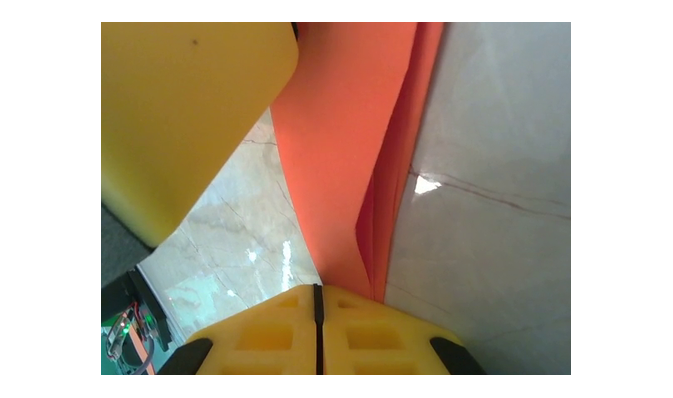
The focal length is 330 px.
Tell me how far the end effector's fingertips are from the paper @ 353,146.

0.050 m

